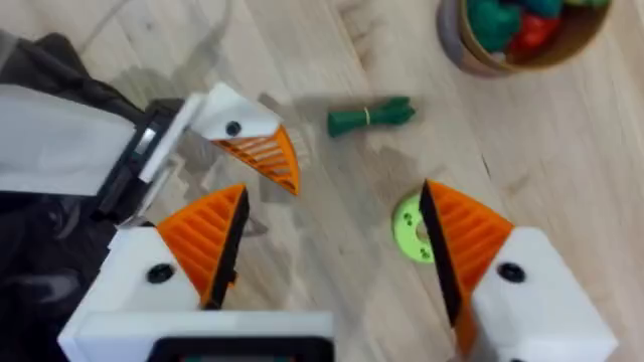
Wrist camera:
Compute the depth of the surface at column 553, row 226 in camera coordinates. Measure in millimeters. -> ~481 mm
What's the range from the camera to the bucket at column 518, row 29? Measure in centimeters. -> ~37.2 cm
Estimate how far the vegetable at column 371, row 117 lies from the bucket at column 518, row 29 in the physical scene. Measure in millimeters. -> ~171 mm
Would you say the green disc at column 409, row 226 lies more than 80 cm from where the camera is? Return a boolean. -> false
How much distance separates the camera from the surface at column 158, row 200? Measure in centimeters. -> ~45.6 cm
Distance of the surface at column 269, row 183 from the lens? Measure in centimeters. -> ~45.6 cm
